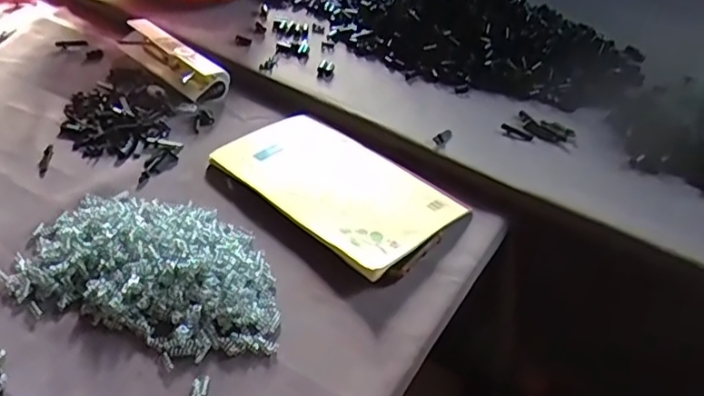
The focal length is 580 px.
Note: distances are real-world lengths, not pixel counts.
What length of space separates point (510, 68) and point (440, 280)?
1.162 feet

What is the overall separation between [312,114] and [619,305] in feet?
1.180

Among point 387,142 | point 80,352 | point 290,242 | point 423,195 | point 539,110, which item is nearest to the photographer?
point 80,352

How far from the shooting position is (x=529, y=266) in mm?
574

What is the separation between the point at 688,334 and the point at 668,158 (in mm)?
195

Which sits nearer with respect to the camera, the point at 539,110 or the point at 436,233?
the point at 436,233

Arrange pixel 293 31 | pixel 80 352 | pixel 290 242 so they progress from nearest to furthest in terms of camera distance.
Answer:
pixel 80 352 < pixel 290 242 < pixel 293 31

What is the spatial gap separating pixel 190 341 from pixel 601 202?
0.407 metres

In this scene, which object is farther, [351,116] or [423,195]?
[351,116]

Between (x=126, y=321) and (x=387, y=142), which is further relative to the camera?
(x=387, y=142)

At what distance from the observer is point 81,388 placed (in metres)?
0.363

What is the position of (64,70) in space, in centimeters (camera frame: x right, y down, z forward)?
(-32.9, -14.6, 66.3)

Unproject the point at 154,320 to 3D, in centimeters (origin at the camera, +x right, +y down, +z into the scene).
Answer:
(-13.7, 8.5, 40.4)

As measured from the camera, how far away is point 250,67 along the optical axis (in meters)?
0.686

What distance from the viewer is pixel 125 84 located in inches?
25.29

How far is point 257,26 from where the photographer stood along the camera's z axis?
766 millimetres

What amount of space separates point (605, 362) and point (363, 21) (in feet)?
1.654

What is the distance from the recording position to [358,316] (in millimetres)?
438

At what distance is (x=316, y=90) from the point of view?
66.2 cm

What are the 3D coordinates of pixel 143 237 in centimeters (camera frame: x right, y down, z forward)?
(-15.7, 3.0, 43.9)

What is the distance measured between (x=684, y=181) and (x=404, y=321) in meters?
0.366

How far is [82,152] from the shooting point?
21.61 inches

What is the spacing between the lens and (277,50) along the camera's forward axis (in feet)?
2.386
